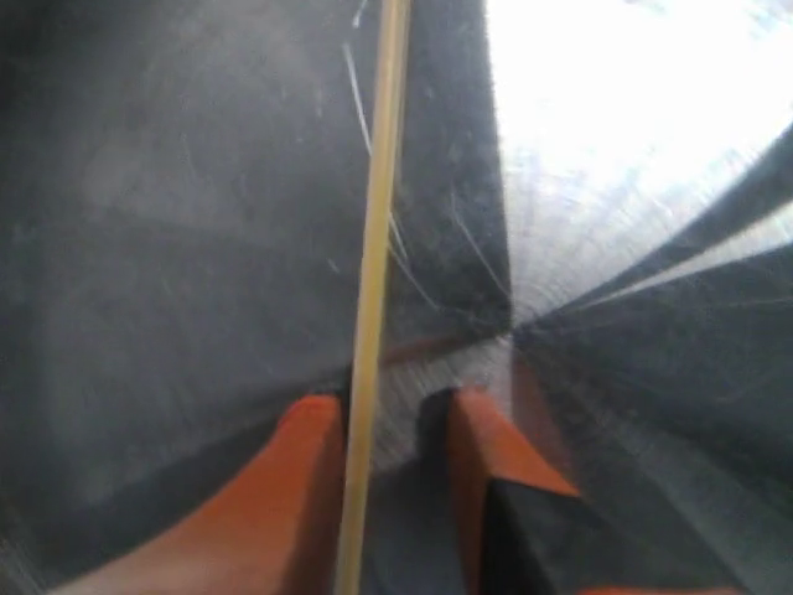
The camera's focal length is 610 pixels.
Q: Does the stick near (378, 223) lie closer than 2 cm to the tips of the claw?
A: no
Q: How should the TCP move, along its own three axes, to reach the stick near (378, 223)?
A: left 0.5 cm, up 3.6 cm and forward 2.2 cm
